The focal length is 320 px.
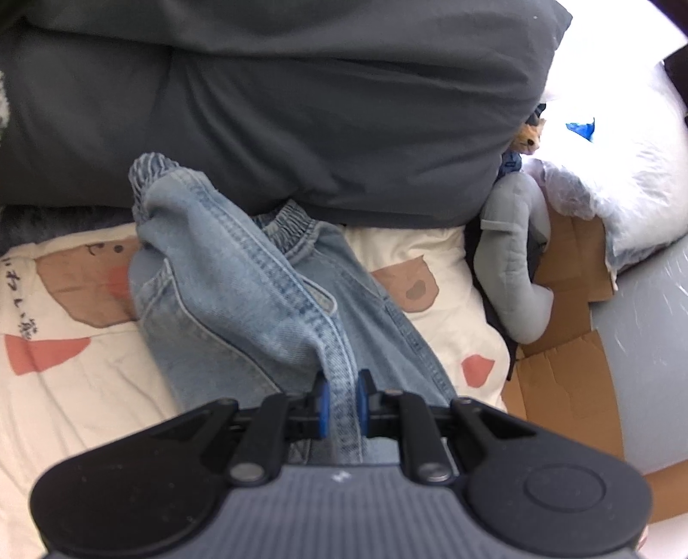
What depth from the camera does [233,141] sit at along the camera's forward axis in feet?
0.805

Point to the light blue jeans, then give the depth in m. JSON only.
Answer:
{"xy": [240, 275], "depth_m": 0.136}

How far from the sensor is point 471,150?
0.318 m

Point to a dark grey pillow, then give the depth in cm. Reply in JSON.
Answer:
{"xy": [279, 108], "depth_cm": 23.4}

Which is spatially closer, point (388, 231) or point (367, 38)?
point (367, 38)

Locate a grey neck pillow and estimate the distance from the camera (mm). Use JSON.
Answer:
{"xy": [516, 258], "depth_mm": 388}

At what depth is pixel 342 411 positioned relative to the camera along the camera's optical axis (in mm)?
130

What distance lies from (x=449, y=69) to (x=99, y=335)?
0.389 m

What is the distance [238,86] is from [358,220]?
207 millimetres

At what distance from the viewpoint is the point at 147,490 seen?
4.5cm

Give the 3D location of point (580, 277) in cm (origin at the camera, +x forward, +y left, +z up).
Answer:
(47.4, -45.4, 3.5)

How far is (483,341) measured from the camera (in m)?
0.425

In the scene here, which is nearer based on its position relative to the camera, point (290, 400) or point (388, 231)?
point (290, 400)

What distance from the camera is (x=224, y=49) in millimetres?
172

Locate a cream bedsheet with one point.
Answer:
(64, 387)

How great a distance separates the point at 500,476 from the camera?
5.2 centimetres

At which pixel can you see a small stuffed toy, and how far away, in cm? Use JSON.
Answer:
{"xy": [529, 136], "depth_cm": 38.0}

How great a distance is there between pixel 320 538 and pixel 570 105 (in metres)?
0.634

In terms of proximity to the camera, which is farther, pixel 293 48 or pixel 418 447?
pixel 293 48

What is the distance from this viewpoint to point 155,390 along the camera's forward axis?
9.06 inches

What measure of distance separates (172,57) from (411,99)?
0.209 meters

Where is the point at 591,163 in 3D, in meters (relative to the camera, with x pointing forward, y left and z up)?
(0.371, -0.419, 0.222)
